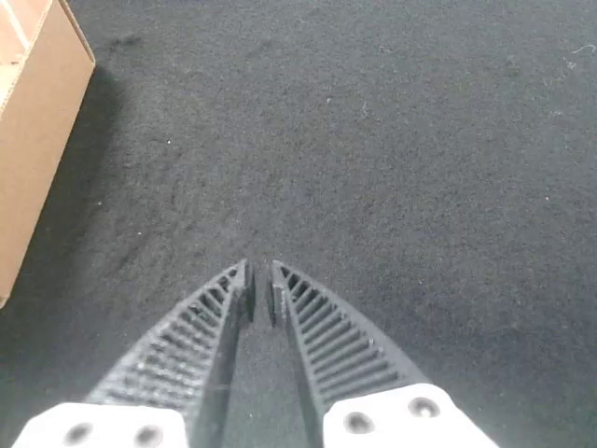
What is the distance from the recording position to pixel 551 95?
0.778 feet

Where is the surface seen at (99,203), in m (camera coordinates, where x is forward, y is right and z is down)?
(0.217, -0.099, -0.008)

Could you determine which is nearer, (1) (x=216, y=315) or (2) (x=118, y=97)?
(1) (x=216, y=315)

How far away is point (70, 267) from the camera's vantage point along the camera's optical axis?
20.3 cm

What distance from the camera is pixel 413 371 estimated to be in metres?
0.09

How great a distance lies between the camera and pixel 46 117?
213 mm

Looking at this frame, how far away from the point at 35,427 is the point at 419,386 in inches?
2.77

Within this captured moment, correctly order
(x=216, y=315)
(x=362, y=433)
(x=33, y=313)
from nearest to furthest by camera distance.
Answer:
(x=362, y=433)
(x=216, y=315)
(x=33, y=313)

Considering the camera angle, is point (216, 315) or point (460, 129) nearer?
point (216, 315)

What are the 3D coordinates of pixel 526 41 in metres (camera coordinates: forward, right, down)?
(0.256, 0.141, -0.108)

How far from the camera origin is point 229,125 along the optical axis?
23.6 cm

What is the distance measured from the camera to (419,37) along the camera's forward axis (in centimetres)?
26.0

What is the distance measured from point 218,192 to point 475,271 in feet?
0.43

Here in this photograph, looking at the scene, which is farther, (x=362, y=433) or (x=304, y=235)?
(x=304, y=235)

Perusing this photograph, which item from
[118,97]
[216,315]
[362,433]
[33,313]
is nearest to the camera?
[362,433]

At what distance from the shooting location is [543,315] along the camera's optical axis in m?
0.18

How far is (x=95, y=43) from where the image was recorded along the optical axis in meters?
0.27

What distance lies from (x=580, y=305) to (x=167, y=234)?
19.2 centimetres

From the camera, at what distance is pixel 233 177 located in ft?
0.73

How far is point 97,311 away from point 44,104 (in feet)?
0.35

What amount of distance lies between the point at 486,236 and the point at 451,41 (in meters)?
0.13

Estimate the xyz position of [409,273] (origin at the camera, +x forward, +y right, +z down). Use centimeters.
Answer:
(19.5, 5.4, 2.5)

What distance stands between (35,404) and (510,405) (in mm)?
195
